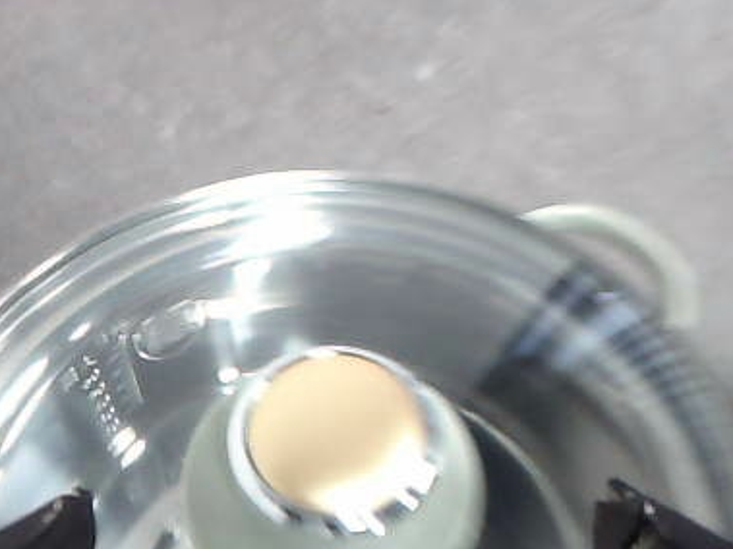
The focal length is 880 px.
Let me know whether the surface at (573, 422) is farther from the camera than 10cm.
Yes.
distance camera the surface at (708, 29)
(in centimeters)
56.3cm.
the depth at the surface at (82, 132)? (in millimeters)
487mm.
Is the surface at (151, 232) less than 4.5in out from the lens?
No.
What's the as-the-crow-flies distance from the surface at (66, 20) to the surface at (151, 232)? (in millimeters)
313mm.
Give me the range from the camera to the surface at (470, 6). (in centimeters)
56.4cm.
